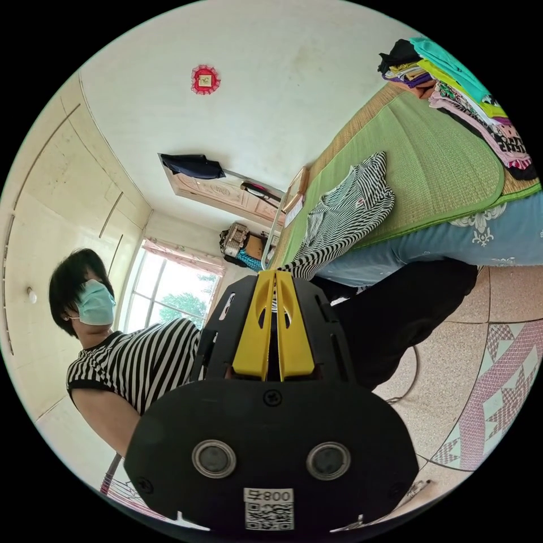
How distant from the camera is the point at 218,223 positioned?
10.732ft

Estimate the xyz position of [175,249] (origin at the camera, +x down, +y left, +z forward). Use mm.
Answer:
(-593, 2295, 3268)

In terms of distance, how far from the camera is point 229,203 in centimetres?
256.2

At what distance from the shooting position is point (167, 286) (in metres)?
3.42

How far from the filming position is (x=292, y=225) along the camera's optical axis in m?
1.38

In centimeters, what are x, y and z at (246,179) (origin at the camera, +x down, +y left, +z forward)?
(-119.6, 33.9, 175.6)

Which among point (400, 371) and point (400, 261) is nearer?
point (400, 261)

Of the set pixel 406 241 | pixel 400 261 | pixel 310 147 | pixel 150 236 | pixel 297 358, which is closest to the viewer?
pixel 297 358

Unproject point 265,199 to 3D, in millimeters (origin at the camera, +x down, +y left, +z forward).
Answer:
(-992, 105, 1963)

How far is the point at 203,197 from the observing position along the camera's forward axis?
249.5cm

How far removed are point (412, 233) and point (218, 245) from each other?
3776 millimetres

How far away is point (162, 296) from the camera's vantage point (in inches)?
132.94

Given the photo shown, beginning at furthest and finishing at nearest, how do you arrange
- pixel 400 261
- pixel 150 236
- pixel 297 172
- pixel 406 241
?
pixel 150 236 → pixel 297 172 → pixel 400 261 → pixel 406 241

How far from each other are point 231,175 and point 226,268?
235.4 centimetres

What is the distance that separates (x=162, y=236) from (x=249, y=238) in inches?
87.14

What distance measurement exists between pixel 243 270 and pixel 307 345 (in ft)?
12.75

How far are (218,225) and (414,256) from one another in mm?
3621

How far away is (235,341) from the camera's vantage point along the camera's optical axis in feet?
0.23

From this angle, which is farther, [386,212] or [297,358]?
[386,212]

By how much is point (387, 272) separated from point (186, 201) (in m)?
3.29

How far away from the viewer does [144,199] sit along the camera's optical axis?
8.758ft

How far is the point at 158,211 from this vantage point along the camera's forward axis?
3.19m

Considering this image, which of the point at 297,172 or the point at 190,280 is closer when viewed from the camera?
the point at 297,172
